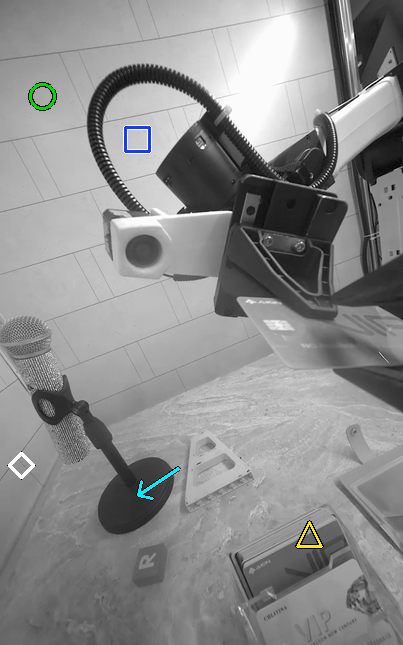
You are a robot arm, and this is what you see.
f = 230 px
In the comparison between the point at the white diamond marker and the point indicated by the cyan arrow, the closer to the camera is the point indicated by the cyan arrow.
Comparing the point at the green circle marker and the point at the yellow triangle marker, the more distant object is the point at the green circle marker.
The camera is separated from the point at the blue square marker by 21.0 inches.
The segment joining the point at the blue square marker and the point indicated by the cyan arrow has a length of 29.2 inches.
